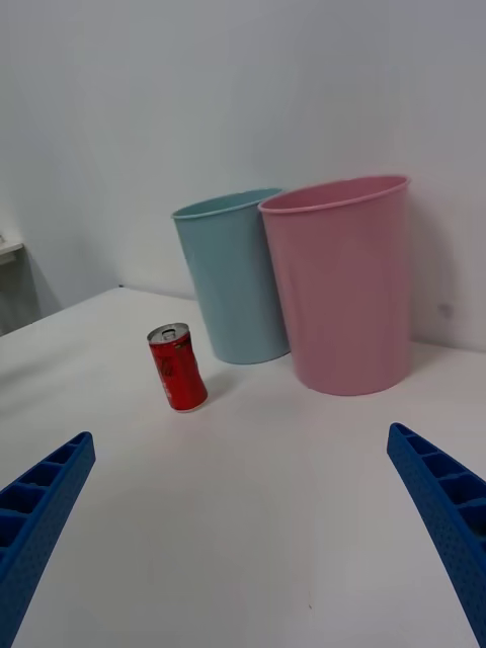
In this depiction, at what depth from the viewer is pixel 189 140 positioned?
0.689m

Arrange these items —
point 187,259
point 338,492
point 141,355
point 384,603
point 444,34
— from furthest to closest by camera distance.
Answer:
point 141,355
point 187,259
point 444,34
point 338,492
point 384,603

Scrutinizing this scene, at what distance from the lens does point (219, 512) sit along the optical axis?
1.154 ft

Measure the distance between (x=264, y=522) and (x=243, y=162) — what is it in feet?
1.702

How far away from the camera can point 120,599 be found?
0.298m

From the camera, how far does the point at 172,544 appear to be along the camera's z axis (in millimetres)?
332

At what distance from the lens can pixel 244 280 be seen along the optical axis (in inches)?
20.51

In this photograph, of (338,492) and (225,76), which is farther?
(225,76)

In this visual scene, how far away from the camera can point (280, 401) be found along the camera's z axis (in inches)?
18.95

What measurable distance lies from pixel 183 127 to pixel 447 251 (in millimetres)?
478

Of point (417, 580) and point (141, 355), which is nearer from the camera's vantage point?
point (417, 580)

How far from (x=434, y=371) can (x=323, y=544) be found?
26.3 centimetres

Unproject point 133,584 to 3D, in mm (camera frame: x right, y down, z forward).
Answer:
(-82, 201, 307)

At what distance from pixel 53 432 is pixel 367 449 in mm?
394

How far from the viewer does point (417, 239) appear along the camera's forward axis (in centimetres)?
49.1

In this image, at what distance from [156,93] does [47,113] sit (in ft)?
1.576

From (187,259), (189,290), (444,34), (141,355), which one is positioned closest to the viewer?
(444,34)

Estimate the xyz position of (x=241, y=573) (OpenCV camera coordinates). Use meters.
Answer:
(0.002, 0.185, 0.297)

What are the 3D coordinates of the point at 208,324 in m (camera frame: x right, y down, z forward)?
(-0.045, -0.004, 0.591)

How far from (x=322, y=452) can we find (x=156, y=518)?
0.169 m

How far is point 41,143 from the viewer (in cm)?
109.8

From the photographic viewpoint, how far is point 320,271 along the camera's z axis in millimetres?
404

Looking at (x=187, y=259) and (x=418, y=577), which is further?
(x=187, y=259)
